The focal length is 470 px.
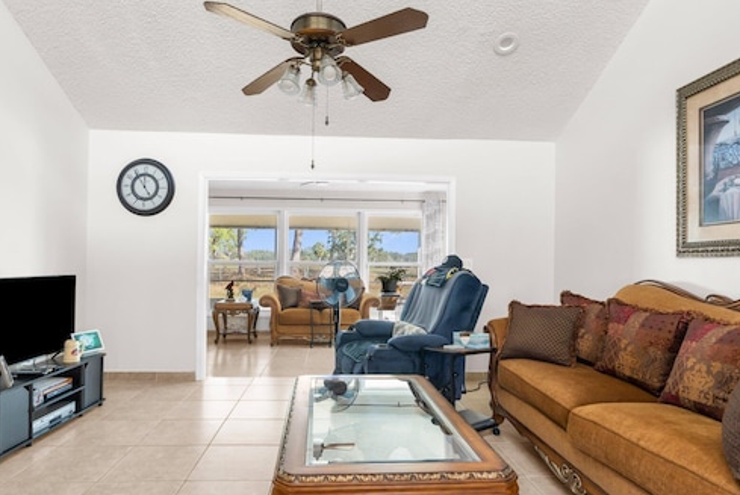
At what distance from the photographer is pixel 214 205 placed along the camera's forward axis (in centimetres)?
742

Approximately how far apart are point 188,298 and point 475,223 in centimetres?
271

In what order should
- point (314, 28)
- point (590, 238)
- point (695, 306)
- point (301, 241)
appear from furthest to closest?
point (301, 241) → point (590, 238) → point (695, 306) → point (314, 28)

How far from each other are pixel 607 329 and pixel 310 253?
5523 mm

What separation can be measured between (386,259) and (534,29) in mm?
4971

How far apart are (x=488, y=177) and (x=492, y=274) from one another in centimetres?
90

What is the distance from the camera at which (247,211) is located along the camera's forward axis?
750 cm

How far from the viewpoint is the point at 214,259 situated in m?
7.52

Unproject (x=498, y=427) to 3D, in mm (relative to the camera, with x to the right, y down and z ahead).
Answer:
(825, 1164, 3047)

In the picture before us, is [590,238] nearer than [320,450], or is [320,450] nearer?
[320,450]

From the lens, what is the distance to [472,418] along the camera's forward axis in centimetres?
307

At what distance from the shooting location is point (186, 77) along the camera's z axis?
353cm

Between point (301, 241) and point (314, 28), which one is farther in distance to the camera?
point (301, 241)

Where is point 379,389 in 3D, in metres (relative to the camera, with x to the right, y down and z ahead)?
(0.04, 0.72, 2.37)

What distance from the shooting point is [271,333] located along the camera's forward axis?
20.7ft

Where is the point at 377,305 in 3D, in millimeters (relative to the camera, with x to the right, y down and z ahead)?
(101, 836, 6789)

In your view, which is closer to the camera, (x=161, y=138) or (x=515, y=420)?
(x=515, y=420)

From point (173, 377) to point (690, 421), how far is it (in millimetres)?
3797

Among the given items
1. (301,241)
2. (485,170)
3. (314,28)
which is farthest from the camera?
(301,241)

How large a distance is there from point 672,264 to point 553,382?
46.3 inches

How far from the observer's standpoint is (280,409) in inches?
134

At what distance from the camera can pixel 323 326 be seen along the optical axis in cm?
639

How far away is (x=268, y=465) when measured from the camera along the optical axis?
7.95 ft
